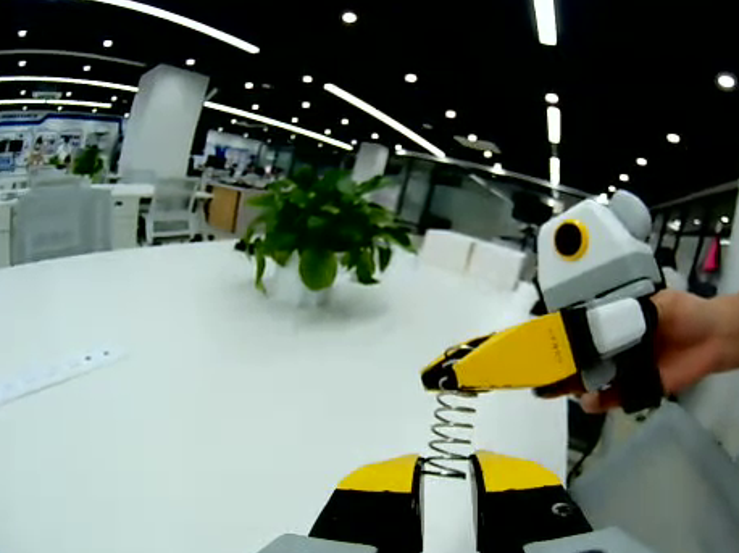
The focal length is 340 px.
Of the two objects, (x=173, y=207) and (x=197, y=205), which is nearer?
(x=173, y=207)

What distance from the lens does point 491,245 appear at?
151.1 cm

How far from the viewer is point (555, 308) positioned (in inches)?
8.27

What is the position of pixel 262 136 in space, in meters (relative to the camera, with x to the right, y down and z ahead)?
(-2.246, -2.771, 6.227)

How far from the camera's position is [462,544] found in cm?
23.1

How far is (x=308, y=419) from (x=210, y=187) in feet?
17.49

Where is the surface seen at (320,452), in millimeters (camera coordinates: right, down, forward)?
(-61, 189, 337)

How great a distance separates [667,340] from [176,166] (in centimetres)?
614.9

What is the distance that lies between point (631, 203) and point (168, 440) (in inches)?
18.67

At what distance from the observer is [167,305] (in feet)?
1.97

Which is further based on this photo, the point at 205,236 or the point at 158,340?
the point at 205,236

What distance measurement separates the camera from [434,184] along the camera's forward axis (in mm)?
5635

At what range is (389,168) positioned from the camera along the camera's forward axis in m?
5.87

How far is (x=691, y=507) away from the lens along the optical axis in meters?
0.14

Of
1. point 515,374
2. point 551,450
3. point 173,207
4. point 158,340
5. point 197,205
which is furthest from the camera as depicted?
point 197,205

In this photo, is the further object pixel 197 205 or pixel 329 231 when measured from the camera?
pixel 197 205

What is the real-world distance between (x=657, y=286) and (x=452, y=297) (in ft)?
2.95

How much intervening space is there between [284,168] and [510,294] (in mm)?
5897

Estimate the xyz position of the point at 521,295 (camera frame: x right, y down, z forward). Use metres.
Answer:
(0.629, 0.077, 1.315)

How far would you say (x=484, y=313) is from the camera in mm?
954

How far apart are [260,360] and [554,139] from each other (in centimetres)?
528.4

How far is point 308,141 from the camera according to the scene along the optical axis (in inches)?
242.52

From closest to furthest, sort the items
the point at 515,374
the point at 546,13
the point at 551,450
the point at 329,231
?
the point at 515,374, the point at 551,450, the point at 329,231, the point at 546,13
